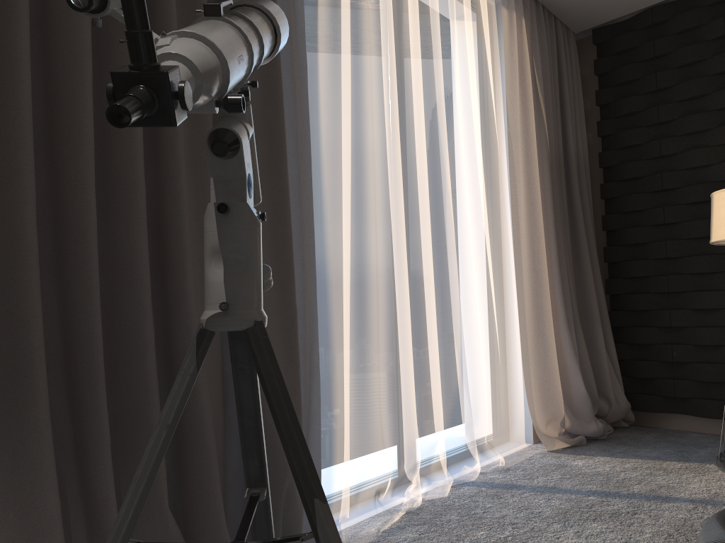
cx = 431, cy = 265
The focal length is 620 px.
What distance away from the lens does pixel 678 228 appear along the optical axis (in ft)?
11.7

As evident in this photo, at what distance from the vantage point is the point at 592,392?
348 centimetres

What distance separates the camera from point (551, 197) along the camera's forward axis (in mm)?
3369

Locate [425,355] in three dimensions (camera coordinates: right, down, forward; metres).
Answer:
(-0.02, 0.36, 2.48)

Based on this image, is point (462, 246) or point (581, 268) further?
point (581, 268)

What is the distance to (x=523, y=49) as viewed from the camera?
3367 millimetres

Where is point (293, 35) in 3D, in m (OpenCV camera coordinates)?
(-0.43, -0.72, 1.94)

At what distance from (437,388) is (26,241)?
5.24 feet

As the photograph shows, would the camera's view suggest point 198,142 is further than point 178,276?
Yes

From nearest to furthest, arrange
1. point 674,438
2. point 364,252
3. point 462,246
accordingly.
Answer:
point 364,252, point 462,246, point 674,438

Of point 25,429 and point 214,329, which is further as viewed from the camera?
point 25,429

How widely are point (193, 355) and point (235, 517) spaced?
35.1 inches

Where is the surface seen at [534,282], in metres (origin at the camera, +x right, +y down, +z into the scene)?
(0.55, 0.09, 3.28)

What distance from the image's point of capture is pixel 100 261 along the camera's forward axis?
142 cm

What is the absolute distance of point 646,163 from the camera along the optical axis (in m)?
3.71

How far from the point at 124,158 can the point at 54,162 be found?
5.5 inches

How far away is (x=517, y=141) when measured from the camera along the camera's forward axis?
10.7 ft

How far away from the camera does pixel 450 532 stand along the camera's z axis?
209cm

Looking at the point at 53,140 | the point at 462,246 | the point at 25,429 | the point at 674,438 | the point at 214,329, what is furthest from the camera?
the point at 674,438

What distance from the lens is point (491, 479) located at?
2.72m

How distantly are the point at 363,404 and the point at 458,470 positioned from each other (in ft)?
2.34

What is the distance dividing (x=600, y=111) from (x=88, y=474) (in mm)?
3503

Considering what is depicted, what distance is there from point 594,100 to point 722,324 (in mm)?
1622
